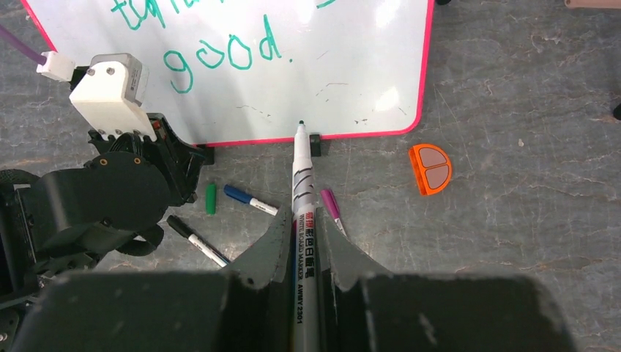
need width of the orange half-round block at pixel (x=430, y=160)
About 4.4 cm.
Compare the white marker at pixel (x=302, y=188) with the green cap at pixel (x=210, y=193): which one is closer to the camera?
That's the white marker.
